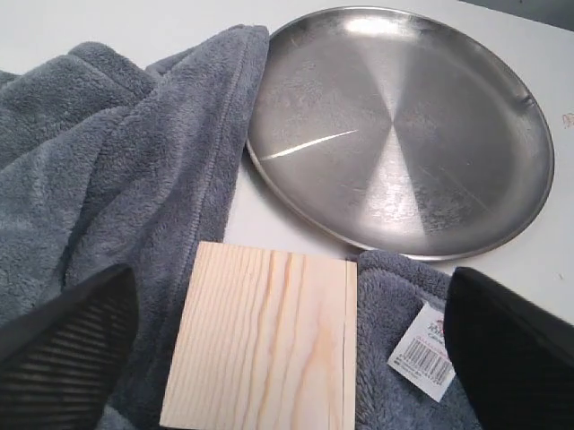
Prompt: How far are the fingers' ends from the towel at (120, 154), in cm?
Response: ~21.1 cm

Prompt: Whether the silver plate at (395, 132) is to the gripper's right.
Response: yes

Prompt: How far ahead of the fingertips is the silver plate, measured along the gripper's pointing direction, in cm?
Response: ~27.2 cm

